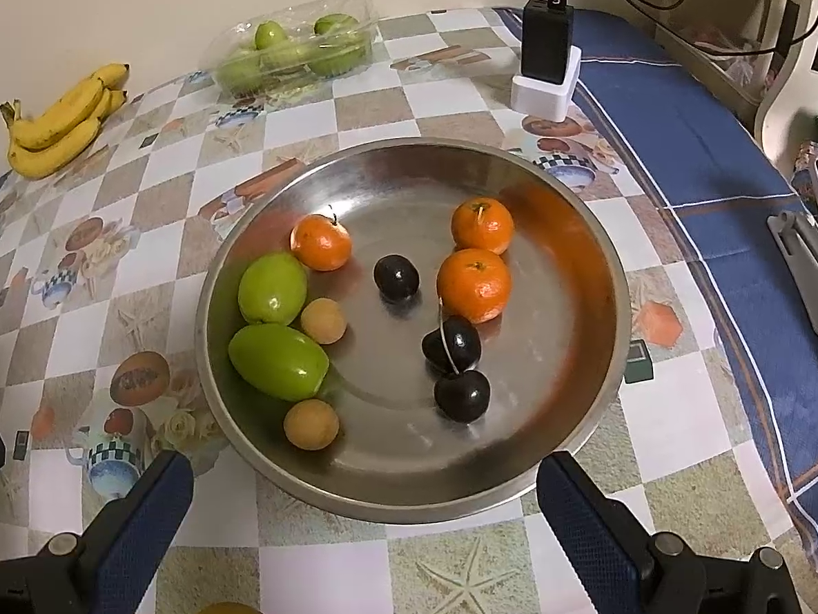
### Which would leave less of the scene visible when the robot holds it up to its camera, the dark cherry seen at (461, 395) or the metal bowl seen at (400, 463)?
The metal bowl.

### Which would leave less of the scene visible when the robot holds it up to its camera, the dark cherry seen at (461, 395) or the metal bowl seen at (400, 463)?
The metal bowl.

